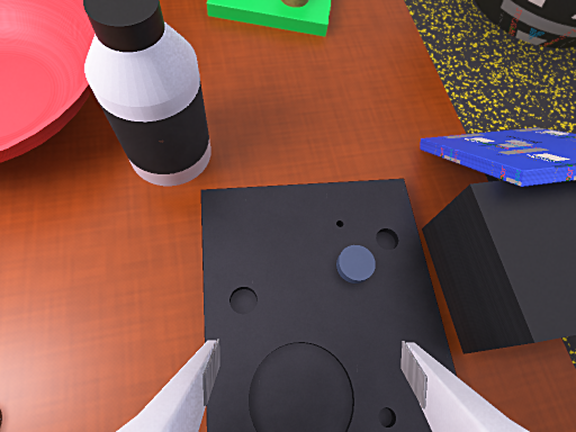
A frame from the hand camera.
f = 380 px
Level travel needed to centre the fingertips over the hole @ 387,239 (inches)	3.6
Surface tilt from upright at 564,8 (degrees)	13
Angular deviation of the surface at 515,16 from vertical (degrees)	21
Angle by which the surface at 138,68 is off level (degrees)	58
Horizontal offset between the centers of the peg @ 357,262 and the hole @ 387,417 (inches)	3.2
